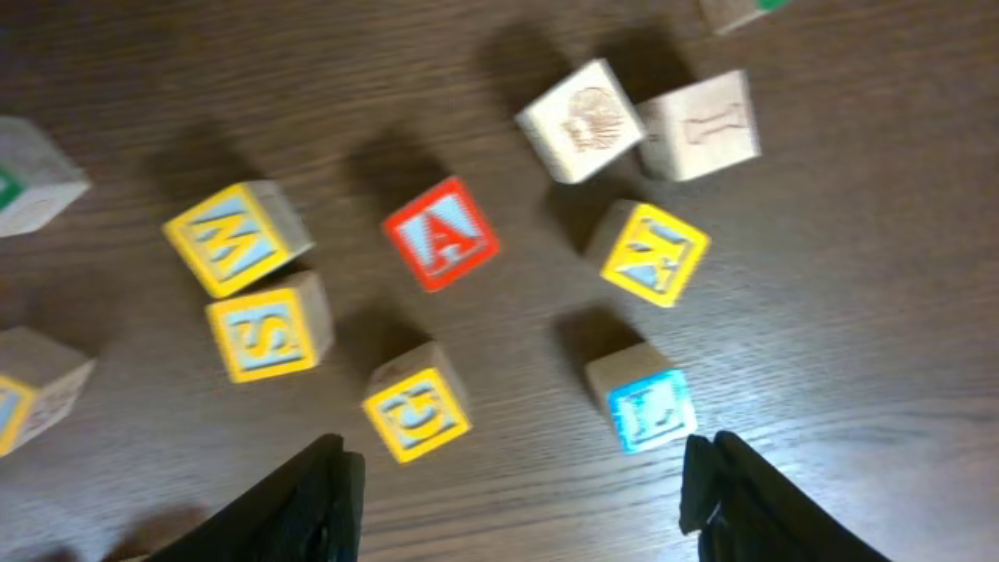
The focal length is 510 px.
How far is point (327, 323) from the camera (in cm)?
20.3
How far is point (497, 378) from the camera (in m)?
0.222
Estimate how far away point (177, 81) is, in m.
0.184
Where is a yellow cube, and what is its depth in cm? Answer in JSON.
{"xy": [647, 250], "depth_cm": 18.1}
